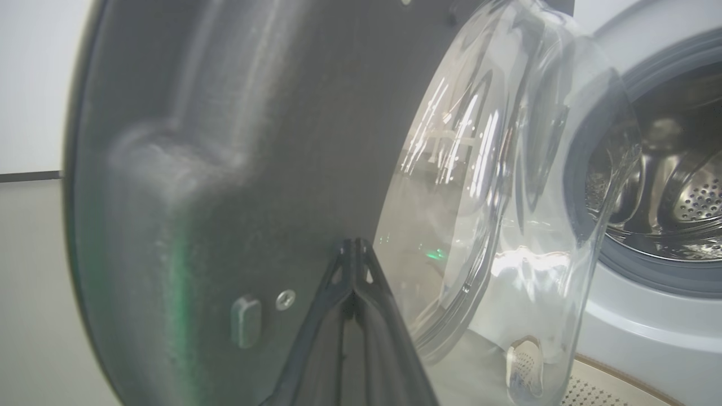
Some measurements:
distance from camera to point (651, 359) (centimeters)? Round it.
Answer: 41
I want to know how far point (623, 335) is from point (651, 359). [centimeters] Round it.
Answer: 5
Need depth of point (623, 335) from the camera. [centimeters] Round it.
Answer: 43
